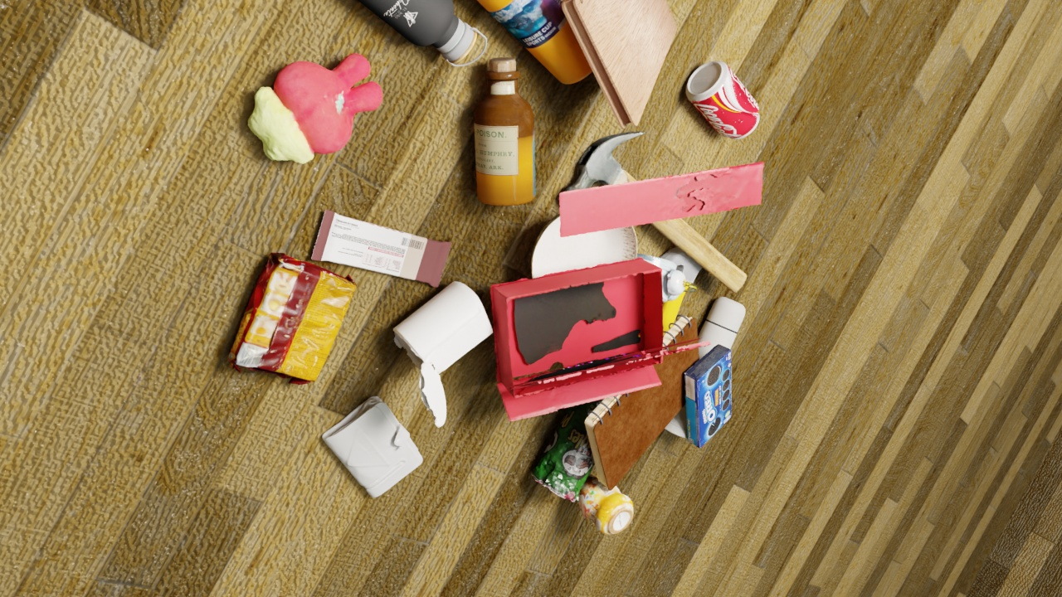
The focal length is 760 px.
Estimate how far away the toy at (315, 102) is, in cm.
74.2
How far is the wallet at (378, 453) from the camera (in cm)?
91.0
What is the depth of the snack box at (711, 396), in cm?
113.6
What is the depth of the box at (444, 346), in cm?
85.7
